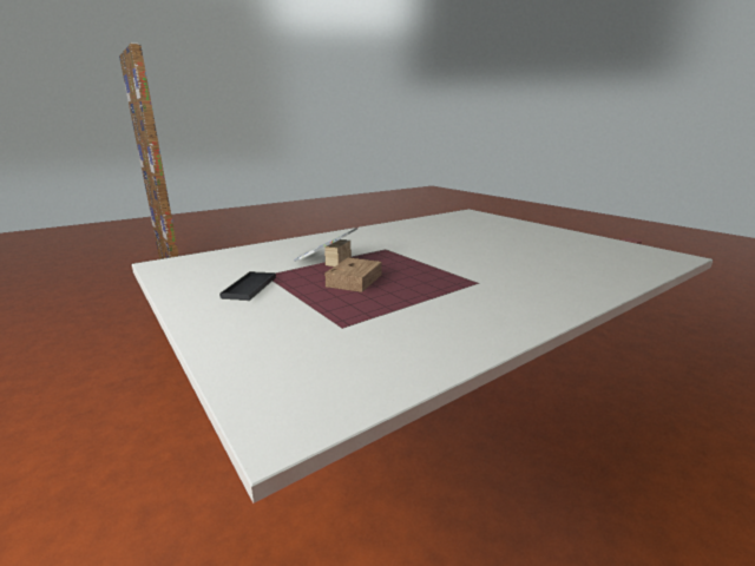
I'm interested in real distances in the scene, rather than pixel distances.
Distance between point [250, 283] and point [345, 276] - 250 mm
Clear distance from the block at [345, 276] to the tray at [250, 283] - 149 mm
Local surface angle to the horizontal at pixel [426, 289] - 0°
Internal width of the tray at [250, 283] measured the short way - 69 mm
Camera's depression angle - 21°
